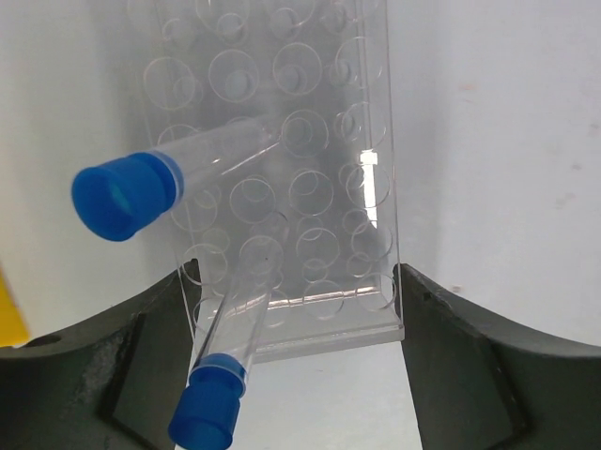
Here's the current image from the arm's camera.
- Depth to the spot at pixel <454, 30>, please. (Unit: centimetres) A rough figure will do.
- 14 centimetres
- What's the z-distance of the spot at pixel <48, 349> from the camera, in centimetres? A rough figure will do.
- 6 centimetres
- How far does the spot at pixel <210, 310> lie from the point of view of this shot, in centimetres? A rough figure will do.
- 15 centimetres
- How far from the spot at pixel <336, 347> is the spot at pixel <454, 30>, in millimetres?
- 138 millimetres
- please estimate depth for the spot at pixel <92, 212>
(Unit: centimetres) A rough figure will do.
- 7 centimetres
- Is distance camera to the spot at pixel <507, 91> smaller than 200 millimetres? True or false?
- True
